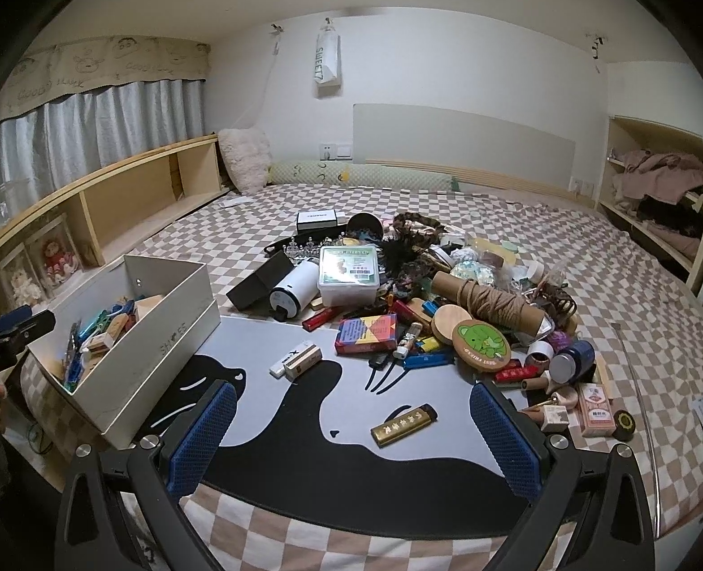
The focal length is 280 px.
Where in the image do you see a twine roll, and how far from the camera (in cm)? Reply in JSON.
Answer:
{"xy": [487, 301], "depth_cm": 39.8}

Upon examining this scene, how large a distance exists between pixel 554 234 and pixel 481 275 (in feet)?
1.949

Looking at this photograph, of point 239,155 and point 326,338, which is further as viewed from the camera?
point 239,155

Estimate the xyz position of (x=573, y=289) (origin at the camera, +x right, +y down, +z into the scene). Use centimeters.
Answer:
(54.3, 0.0, 52.0)

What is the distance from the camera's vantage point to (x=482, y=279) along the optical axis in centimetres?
48.8

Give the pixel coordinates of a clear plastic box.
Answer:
[350, 272]

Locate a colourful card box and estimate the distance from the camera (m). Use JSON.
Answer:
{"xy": [368, 335], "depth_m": 0.389}

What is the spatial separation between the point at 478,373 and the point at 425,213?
723 millimetres

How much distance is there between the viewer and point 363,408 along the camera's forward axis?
1.037ft

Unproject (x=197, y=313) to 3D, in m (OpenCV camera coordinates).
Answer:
(-0.252, 0.042, 0.402)

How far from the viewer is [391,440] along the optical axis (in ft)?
0.891

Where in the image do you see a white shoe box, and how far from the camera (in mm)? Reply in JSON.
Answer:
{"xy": [173, 317], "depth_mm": 344}

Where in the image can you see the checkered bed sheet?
[621, 308]

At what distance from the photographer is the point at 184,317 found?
1.214 ft

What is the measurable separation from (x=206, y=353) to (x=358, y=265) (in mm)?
293

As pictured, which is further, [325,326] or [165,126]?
[165,126]

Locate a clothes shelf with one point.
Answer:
(657,191)

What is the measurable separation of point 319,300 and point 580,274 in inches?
27.67

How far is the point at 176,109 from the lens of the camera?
1002 millimetres

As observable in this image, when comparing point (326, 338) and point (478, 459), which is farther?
point (326, 338)

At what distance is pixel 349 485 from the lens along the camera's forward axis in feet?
0.750

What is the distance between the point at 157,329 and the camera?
30.9cm

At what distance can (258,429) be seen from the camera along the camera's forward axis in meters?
0.286
